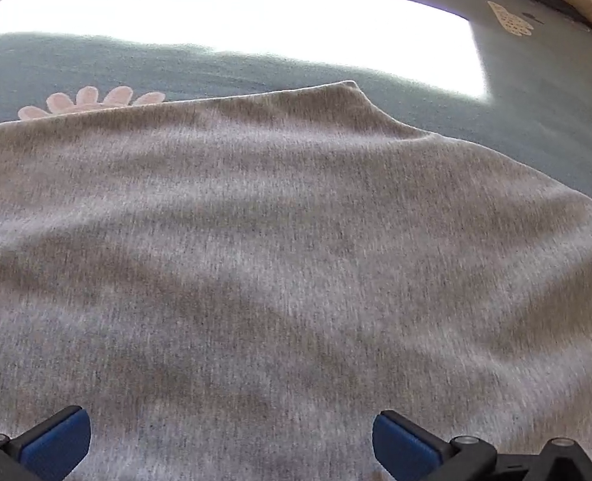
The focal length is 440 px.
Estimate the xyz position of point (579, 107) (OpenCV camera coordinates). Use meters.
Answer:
(0.313, -0.157, 0.394)

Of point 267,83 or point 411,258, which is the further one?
point 267,83

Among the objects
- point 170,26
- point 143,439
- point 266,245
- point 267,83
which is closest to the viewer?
point 143,439

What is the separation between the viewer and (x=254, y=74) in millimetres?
319

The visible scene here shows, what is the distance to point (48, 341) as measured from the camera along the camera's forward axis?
0.16 m

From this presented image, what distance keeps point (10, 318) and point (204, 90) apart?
8.08 inches

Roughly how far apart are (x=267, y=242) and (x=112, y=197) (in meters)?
0.09

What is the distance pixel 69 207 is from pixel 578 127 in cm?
43.8

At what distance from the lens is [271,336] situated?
0.574ft

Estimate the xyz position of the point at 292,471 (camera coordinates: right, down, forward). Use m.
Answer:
(0.000, 0.082, 0.142)

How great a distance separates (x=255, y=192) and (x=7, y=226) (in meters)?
0.13

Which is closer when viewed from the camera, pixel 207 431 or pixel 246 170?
pixel 207 431

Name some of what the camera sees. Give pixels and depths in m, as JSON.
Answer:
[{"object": "bed sheet", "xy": [189, 64], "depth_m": 0.322}]

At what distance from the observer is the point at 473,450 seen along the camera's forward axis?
82mm

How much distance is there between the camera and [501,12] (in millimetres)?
555

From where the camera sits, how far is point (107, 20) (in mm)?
371

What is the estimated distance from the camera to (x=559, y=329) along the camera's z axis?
193mm

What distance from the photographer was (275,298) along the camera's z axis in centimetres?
18.6
